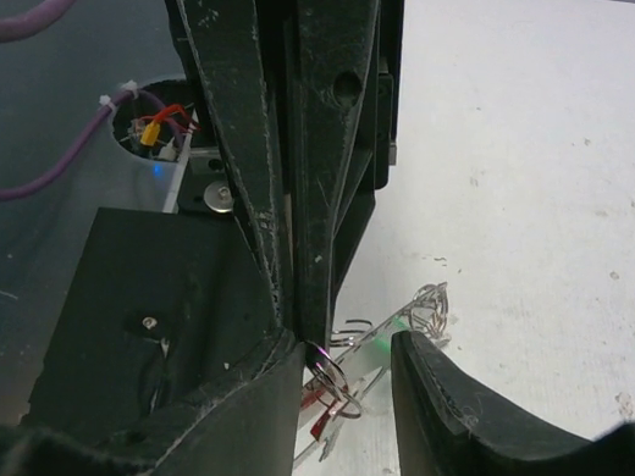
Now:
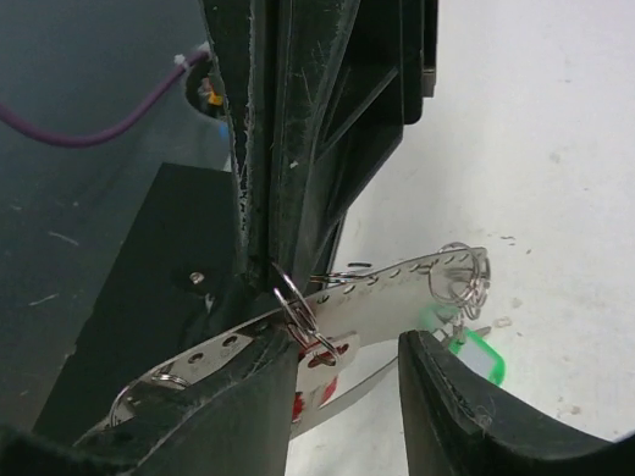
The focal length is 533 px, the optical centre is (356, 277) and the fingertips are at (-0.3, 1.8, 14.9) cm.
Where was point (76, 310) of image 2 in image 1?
[25, 367]
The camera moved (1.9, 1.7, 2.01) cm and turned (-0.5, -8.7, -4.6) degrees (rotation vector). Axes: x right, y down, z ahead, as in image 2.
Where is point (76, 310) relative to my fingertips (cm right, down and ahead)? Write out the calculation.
Same point in image 1: (25, 367)
Lens distortion: small
With the camera's turn undone = (25, 367) rotated by (0.5, 8.7, 4.6) degrees = (123, 334)
Parallax in x = 123 - 76 = 47 px
Pixels from centre = 123 - 356 = -233 px
Depth = (focal length * move right - pixels from centre * move ahead) / parallax = (533 * 1.9 - (-233) * 2.01) / 47 = (1012.7 - (-468.33)) / 47 = 1481.03 / 47 = 31.5 cm
Right of the camera ~ -16.7 cm
Down from the camera ~ 2.0 cm
Offset = (right, down, depth) - fingertips = (-16.7, 2.0, 31.5) - (-0.3, 1.8, 14.9) = (-16.4, 0.2, 16.6) cm
Would the fingertips close on that exact spot? no
